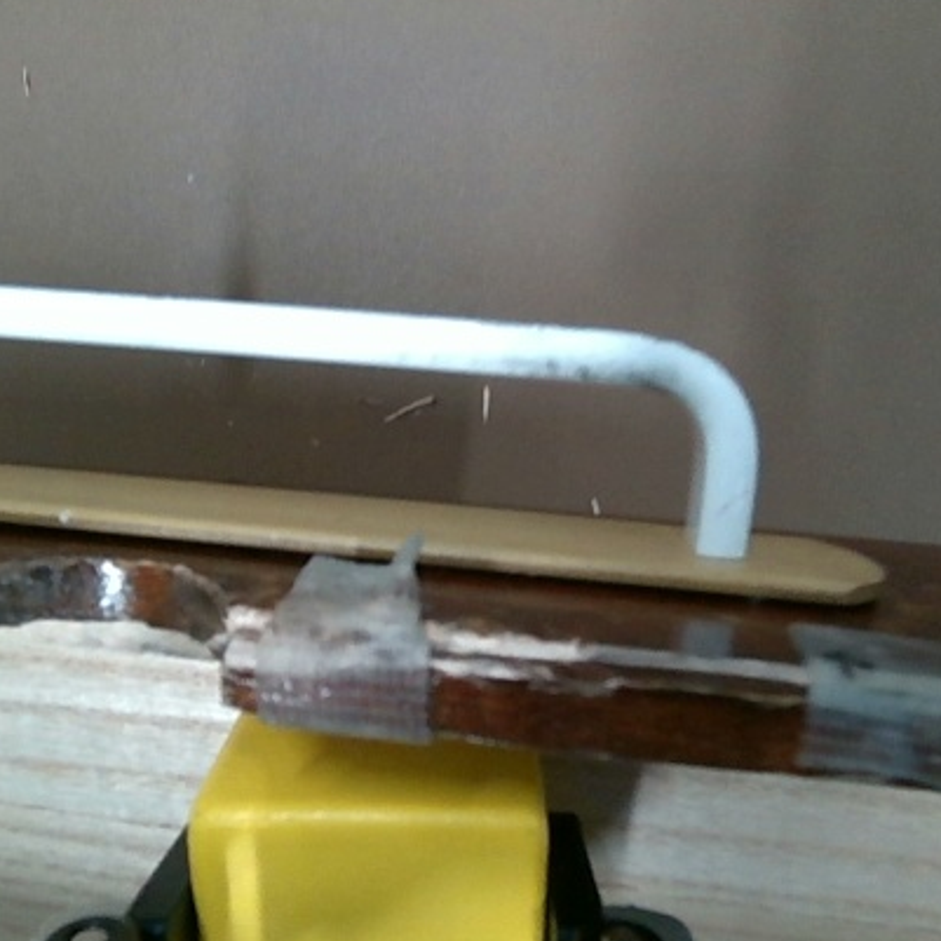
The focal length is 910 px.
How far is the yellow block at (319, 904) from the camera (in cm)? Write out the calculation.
Real size ≈ 5.0 cm
Opposite edges: (195, 904), (547, 904)
Size in pixels = 547 - 195 = 352 px
Depth = focal length × real size / size in pixels = 910 × 5.0 / 352 = 12.9 cm
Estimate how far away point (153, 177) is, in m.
0.278
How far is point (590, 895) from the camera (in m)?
0.128
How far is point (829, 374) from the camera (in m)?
0.269
